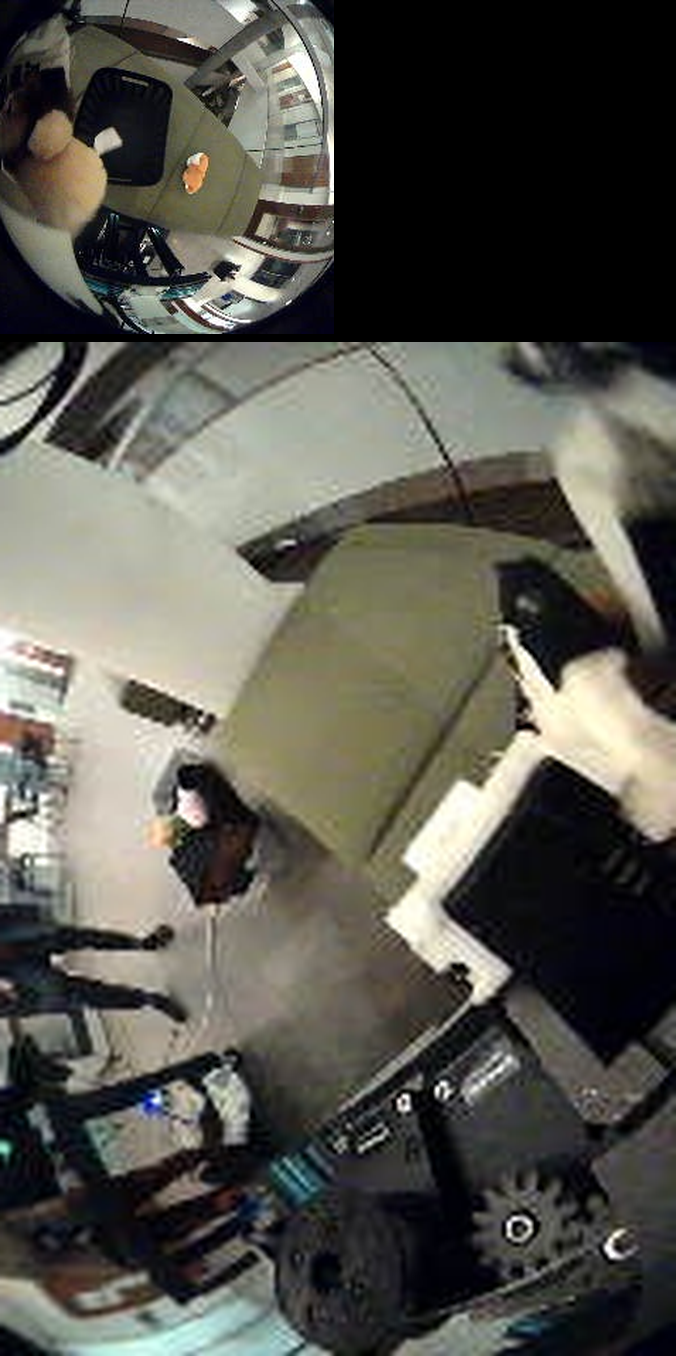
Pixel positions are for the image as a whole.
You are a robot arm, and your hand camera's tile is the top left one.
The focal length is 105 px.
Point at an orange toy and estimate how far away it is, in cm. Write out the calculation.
Position in the image: (195, 171)
Opposite edges: (187, 193), (202, 153)
Size in pixels = sqrt((202 - 187)^2 + (193 - 153)^2) = 43 px
Actual size ≈ 21.5 cm
Distance from the camera = focal length * actual size / size in pixels = 105 * 21.5 / 43 = 52.5 cm
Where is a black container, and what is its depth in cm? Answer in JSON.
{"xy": [125, 128], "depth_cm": 42.0}
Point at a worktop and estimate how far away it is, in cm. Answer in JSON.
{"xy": [223, 163], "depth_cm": 68.5}
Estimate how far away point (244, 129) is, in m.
3.312
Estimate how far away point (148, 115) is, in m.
0.472
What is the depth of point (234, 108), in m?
4.765
